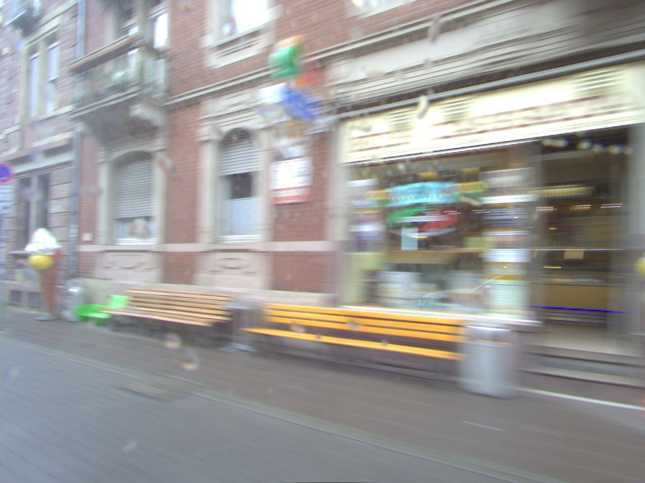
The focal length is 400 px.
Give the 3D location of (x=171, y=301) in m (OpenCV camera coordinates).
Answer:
(-2.85, 1.09, 7.50)

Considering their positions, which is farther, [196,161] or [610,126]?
[196,161]

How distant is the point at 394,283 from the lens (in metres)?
5.97

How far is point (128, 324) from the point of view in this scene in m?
8.10

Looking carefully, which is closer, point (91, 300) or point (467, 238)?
point (467, 238)

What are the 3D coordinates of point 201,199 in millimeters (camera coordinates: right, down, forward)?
(-2296, -758, 7578)

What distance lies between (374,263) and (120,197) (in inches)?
258

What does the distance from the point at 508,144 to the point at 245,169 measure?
4.42 metres

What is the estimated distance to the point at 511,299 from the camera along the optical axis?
477cm

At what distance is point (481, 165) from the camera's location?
18.4 feet

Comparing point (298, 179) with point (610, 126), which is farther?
point (298, 179)

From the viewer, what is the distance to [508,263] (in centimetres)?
466

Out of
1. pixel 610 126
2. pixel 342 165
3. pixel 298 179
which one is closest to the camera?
pixel 610 126

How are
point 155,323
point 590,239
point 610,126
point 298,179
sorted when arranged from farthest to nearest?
point 155,323, point 590,239, point 298,179, point 610,126

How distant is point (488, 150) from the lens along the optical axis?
487 centimetres

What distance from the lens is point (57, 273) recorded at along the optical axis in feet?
30.5

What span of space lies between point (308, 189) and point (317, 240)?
0.79 metres

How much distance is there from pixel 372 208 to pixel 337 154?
99cm

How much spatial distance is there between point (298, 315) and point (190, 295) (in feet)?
7.90

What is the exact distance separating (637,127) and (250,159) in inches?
219

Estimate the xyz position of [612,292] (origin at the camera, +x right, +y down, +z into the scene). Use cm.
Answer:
(473, 80, 637)

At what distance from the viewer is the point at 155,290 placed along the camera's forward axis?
7850 mm

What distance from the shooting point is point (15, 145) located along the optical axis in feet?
39.0
